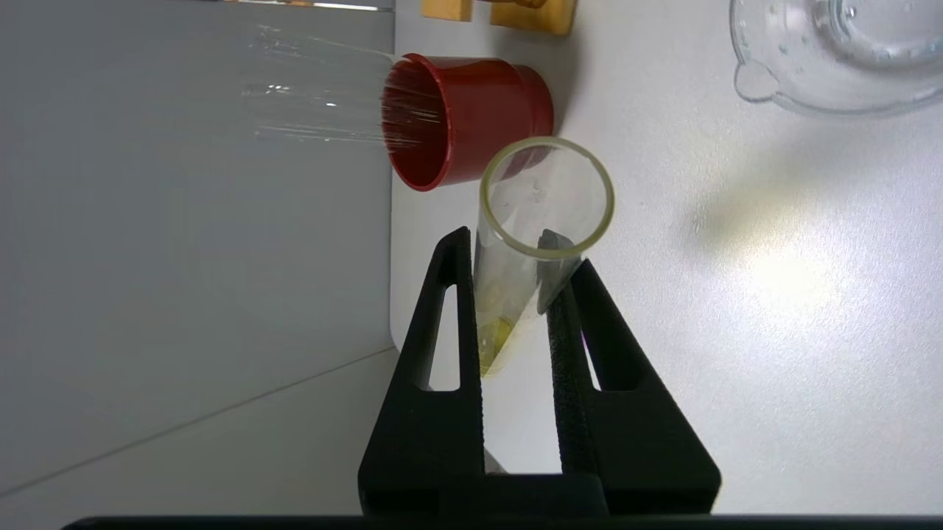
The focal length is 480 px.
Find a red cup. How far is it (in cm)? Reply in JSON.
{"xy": [492, 101], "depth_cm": 28.1}
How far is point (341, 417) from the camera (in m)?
0.652
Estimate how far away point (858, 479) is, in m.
0.220
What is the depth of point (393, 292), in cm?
58.6
